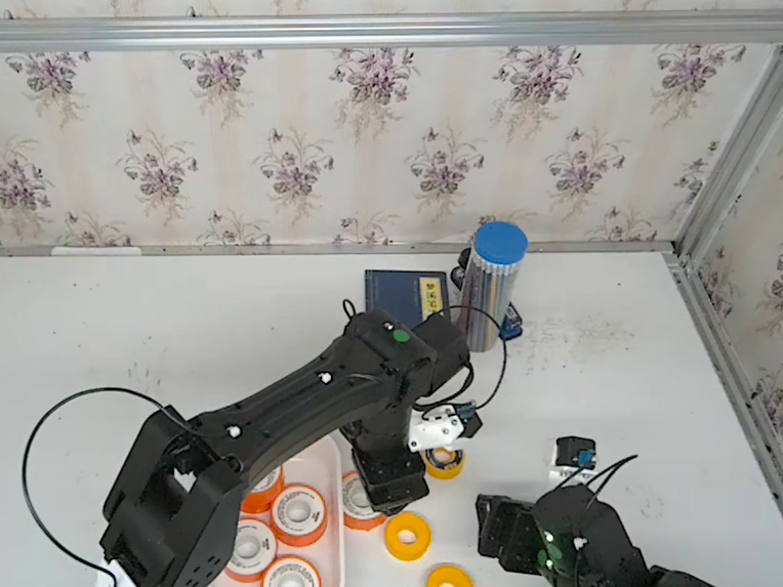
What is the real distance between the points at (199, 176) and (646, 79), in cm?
66.8
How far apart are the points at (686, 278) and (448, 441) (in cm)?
67.3
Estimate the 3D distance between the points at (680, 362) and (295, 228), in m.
0.625
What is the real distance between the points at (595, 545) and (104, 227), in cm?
91.2
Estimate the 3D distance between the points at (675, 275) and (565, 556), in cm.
75.5
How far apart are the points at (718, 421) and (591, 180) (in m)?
0.413
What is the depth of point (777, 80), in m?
1.023
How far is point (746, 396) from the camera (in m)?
1.114
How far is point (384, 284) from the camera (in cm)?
118.2
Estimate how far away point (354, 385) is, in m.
0.623
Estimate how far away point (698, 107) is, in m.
1.090
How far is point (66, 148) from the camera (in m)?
1.128
